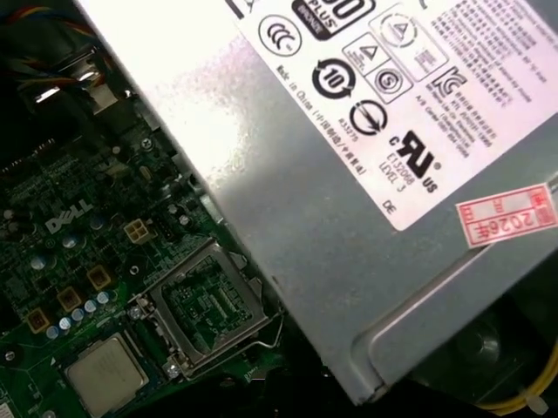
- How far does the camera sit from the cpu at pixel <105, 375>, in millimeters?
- 172 mm.
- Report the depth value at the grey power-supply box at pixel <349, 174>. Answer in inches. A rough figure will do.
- 2 in.
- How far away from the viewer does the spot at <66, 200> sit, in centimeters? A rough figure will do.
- 19 cm.
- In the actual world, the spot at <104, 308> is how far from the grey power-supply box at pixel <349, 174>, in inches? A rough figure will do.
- 7 in.
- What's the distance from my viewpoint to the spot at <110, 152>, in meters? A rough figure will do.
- 0.19 m.
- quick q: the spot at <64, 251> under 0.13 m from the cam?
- Nope.
